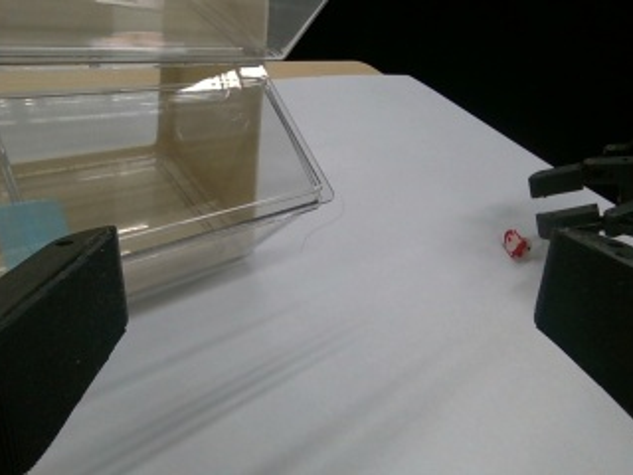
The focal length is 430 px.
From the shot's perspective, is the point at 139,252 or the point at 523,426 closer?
the point at 139,252

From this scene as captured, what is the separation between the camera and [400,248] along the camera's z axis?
0.34 metres

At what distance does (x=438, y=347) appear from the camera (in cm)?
27.9

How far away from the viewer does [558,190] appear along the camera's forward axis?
37.6cm

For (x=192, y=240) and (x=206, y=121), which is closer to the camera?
(x=192, y=240)

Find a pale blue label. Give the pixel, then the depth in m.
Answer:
(30, 228), 0.138 m

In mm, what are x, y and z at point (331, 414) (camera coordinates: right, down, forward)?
(7, 92, 224)

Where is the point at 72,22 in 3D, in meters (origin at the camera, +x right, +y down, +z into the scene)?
(-0.082, -0.072, 0.140)

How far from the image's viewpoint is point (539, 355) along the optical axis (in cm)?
30.0

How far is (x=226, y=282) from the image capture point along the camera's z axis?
269 mm

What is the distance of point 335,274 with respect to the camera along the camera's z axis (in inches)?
11.92

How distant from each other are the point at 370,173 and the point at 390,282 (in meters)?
0.14

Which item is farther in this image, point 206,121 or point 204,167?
point 204,167

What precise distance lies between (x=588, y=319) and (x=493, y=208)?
0.38m

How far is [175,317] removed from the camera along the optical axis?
0.24 metres

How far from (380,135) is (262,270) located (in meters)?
0.27

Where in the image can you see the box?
(109,169)

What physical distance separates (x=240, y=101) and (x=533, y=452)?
25.7cm

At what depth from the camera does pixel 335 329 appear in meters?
0.27
